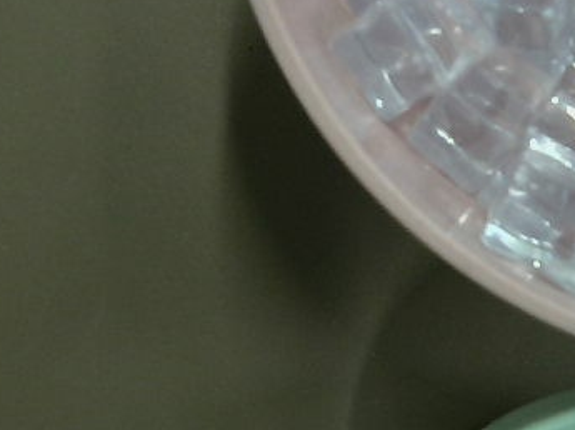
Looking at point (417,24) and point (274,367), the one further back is point (274,367).
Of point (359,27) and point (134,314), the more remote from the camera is point (134,314).
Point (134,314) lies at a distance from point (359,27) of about 11.7 cm.
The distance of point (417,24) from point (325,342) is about 10.5 cm.
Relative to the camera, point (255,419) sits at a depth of 23.3 cm.
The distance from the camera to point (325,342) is 22.9 cm.
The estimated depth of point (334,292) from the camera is 22.8 cm.
